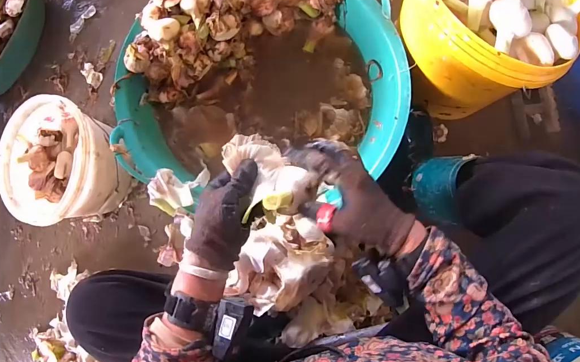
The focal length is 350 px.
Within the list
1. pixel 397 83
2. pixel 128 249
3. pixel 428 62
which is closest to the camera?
pixel 428 62

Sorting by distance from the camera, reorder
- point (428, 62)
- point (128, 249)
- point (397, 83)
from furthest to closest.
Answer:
1. point (128, 249)
2. point (397, 83)
3. point (428, 62)

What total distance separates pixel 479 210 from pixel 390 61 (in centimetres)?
31.3

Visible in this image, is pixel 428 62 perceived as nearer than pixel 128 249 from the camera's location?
Yes

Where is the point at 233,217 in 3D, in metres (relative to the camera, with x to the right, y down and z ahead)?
(-0.061, 0.040, 0.370)

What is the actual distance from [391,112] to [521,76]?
0.24 m

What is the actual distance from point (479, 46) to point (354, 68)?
32.4 cm

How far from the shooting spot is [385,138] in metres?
0.58

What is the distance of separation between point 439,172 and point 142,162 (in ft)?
1.61

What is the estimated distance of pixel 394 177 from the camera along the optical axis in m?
0.64

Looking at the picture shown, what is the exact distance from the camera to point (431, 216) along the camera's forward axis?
1.786 ft

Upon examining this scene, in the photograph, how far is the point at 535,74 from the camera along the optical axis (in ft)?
1.22

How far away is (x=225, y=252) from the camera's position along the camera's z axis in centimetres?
36.8

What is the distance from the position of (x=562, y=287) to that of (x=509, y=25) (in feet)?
1.09

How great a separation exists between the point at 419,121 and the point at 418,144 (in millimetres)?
48

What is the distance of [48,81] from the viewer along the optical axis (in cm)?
80.0

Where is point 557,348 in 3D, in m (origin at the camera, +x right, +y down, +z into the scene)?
(0.505, 0.304, 0.448)

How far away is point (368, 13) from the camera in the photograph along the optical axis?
0.59 metres

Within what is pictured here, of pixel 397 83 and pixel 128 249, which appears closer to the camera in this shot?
pixel 397 83

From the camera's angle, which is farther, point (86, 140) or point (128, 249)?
point (128, 249)

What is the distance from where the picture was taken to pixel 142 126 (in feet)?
2.00

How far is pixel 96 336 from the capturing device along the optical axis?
382 mm

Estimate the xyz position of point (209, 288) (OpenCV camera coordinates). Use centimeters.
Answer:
(-8.8, 11.8, 36.0)
